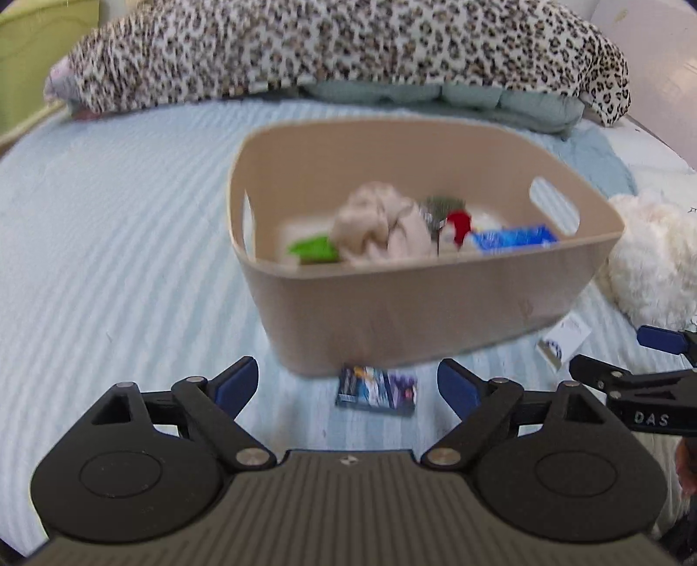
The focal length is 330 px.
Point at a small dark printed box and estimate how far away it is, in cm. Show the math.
Position in the image: (377, 390)
Opposite edges: (338, 385), (417, 396)
Span in pixels = sqrt((417 - 338)^2 + (396 - 385)^2) = 80 px
Actual span ≈ 5.0 cm
Distance from the camera = focal length * actual span / span in pixels = 330 * 5.0 / 80 = 20.6 cm
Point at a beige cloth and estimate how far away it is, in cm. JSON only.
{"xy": [379, 227], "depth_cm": 24.7}
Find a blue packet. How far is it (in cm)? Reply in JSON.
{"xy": [514, 237], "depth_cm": 24.2}
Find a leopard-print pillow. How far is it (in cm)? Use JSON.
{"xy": [340, 48], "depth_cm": 50.9}
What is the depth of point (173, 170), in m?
0.396
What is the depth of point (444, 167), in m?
0.331
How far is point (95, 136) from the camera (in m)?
0.495
